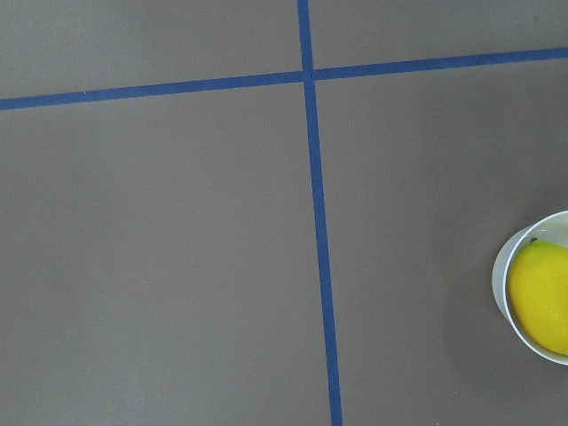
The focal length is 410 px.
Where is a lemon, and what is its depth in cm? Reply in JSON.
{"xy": [539, 266], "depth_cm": 33.5}
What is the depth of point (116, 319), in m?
0.38
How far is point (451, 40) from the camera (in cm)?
37.1
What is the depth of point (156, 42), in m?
0.38
